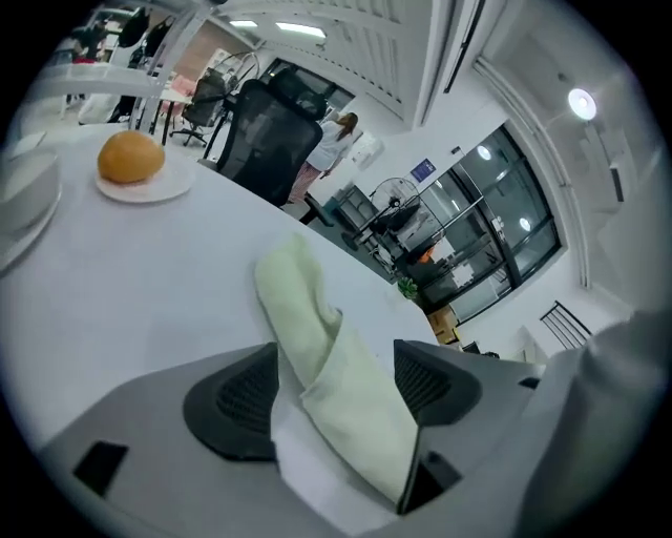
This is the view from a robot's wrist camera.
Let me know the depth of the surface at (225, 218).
19.8 cm
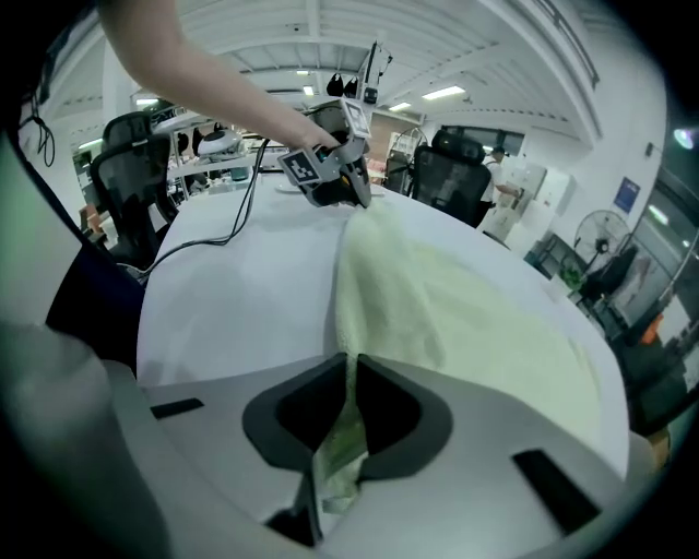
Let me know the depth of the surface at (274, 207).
32.6 cm
